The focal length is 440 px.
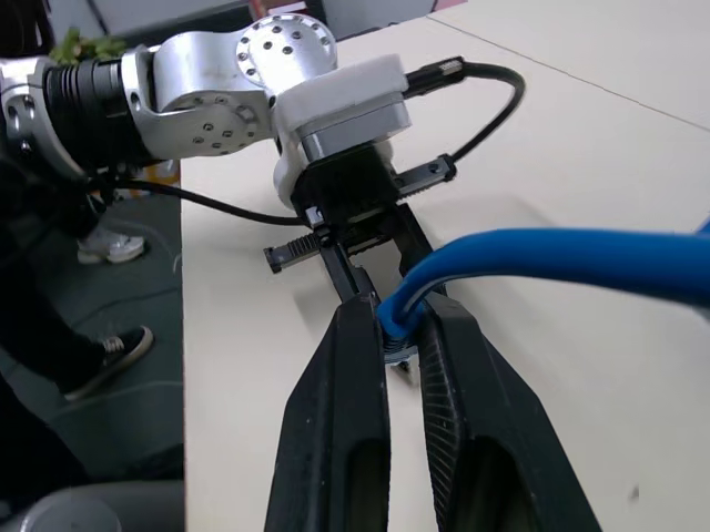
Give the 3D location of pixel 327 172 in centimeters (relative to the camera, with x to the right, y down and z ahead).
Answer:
(-1.0, -4.2, 18.6)

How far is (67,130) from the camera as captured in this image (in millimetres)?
230

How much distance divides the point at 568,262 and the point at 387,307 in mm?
37

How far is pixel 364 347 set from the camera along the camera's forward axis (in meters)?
0.074

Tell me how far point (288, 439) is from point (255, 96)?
199 millimetres

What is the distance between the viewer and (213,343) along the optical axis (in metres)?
0.256

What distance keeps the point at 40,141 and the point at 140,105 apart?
0.185 ft

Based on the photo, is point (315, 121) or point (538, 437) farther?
point (315, 121)

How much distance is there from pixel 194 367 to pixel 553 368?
0.187 metres

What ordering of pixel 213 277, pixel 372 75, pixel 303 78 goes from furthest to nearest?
pixel 213 277, pixel 303 78, pixel 372 75

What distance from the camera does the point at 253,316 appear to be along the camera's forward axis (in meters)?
0.264

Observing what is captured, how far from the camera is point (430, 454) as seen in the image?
74mm

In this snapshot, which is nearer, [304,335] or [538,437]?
[538,437]

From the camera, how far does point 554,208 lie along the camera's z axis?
0.277 m

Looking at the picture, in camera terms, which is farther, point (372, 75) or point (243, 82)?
point (243, 82)

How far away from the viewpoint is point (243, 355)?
0.244 metres

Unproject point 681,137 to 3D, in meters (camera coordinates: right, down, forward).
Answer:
(0.235, -0.095, 0.308)

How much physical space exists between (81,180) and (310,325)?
15.6cm

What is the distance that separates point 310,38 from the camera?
22.5 cm

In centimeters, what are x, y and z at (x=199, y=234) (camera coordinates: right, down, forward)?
(-11.6, -2.8, 33.3)

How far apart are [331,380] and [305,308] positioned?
195 mm

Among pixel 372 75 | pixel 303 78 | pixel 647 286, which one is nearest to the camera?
pixel 647 286

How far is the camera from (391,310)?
8.2cm
